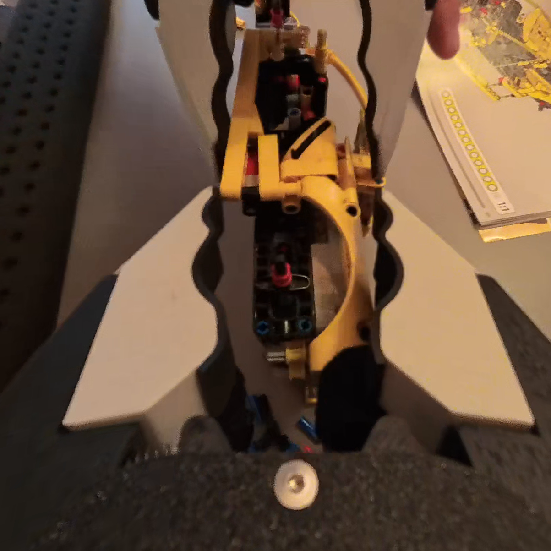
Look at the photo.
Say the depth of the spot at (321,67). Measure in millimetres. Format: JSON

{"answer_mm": 178}

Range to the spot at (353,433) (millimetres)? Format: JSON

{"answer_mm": 150}

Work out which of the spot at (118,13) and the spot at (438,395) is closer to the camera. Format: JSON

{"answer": "spot at (438,395)"}

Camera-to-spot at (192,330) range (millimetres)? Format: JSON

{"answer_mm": 81}

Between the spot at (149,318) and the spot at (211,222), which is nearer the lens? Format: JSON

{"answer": "spot at (149,318)"}

